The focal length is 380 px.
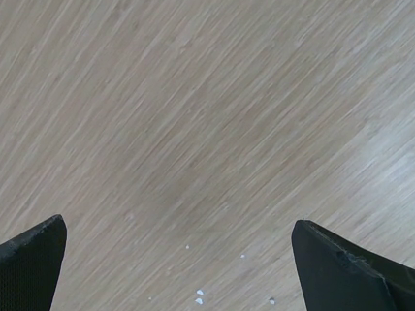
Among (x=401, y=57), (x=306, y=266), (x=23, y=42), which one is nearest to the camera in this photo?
(x=306, y=266)

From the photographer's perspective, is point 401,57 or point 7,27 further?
point 7,27

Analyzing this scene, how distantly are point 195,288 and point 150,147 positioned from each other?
6.24 inches

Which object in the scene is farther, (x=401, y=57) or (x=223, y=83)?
(x=223, y=83)

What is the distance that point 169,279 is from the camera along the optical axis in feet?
1.35

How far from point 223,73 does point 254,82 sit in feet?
0.10

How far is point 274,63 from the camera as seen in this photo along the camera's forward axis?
1.156 ft

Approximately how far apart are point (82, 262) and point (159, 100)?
0.710 ft

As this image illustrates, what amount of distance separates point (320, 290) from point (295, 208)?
24.5 centimetres

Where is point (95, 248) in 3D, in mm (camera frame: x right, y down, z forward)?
(-132, 110, 438)

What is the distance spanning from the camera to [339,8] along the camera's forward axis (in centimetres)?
33.1

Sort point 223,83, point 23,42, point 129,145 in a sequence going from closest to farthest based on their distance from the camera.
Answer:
point 223,83 < point 129,145 < point 23,42

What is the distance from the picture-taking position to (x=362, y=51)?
329 mm

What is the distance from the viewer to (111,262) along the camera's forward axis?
43.3cm

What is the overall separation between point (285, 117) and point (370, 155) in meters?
0.08

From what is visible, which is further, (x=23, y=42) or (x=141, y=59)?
(x=23, y=42)

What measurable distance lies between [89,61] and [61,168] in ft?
0.42

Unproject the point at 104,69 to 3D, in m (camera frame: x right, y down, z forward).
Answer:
(-0.111, -0.092, 0.408)

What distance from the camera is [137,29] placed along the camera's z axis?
1.283 ft

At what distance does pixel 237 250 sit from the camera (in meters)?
0.38

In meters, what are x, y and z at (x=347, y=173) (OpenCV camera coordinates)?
(0.124, 0.017, 0.343)

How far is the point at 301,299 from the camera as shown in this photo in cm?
36.8

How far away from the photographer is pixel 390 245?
33.8cm
